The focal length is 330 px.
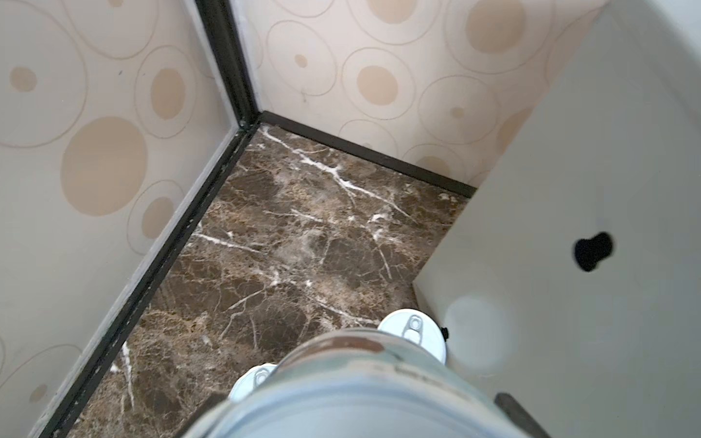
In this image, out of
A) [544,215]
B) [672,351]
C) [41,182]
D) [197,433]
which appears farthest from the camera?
[41,182]

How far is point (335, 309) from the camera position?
1.340 feet

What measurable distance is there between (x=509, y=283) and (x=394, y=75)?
1.010 ft

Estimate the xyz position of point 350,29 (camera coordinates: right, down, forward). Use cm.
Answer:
(0.1, -21.1, 39.9)

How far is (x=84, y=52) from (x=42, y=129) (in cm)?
7.5

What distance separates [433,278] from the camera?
1.133 ft

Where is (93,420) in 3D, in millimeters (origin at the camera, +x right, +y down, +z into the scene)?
(-272, 200, 346)

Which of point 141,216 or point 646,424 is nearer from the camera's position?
point 646,424

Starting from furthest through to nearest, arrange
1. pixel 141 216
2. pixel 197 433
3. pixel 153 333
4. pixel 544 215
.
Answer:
pixel 141 216, pixel 153 333, pixel 544 215, pixel 197 433

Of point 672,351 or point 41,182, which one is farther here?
point 41,182

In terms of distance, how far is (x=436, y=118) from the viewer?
45.2 centimetres

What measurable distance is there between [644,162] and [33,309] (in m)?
0.489

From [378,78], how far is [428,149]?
0.130 metres

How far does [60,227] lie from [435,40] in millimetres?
437

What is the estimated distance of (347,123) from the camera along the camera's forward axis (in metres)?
0.521

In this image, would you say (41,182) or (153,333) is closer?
(41,182)

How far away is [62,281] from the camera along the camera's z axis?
356mm

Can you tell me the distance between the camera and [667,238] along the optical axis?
107mm

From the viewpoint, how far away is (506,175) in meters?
0.200

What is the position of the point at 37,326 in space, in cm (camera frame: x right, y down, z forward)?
(-32.6, 10.5, 34.4)

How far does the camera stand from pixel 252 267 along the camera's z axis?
0.428 meters

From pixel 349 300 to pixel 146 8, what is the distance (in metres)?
0.376

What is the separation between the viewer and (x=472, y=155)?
48.0 cm
